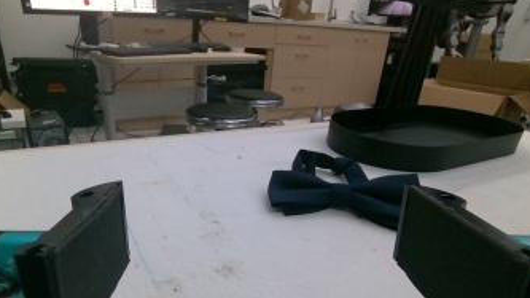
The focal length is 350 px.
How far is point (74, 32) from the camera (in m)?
2.699
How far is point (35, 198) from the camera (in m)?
0.279
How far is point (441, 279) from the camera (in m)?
0.082
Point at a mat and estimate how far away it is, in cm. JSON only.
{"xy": [425, 136], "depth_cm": 51.6}
